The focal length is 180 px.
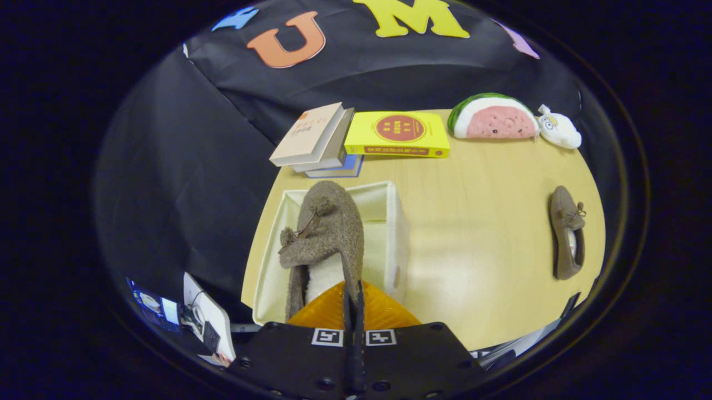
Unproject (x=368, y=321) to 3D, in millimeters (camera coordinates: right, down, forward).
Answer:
(4, 77, 80)

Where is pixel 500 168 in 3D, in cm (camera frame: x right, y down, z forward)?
(36.0, -10.3, 35.0)

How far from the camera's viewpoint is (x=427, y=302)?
260 mm

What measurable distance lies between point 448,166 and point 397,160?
134 mm

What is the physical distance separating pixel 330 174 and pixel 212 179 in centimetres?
63.9

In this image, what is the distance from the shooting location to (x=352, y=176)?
0.47 meters

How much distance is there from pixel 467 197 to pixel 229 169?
0.96 m

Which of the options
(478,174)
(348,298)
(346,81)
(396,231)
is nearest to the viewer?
(348,298)

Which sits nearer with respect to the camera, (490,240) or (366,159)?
(490,240)

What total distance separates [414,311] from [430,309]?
0.03 meters

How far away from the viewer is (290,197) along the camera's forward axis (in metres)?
0.30

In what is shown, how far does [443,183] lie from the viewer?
0.38 meters

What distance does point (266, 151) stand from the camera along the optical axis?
85.2 centimetres

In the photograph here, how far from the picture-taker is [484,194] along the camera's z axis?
0.33 m

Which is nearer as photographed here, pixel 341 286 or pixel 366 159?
pixel 341 286

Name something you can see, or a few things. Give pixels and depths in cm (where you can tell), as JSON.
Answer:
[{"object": "watermelon-slice plush", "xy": [492, 117], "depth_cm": 31.6}, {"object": "open white storage box", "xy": [390, 222], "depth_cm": 20.5}, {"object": "yellow book", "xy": [398, 133], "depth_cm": 42.8}, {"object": "wooden table", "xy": [478, 222], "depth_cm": 30.8}, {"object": "fuzzy brown shoe", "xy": [329, 236]}, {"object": "small white plush", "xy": [559, 129]}]

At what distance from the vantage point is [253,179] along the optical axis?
2.671ft

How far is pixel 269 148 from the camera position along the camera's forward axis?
860 mm
